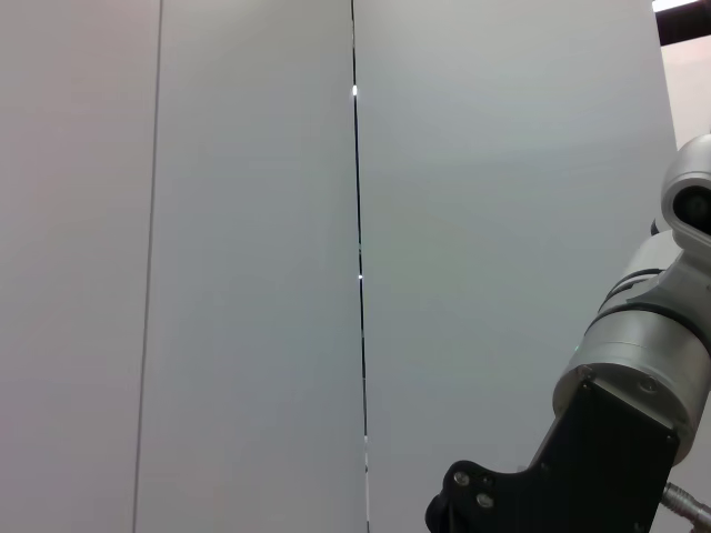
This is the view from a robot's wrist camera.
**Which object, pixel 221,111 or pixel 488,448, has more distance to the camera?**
pixel 488,448

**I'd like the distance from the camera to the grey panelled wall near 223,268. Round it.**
25 inches

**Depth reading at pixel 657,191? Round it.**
30 inches

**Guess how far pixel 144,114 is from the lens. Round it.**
22 inches

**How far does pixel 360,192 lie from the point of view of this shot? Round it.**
36 inches

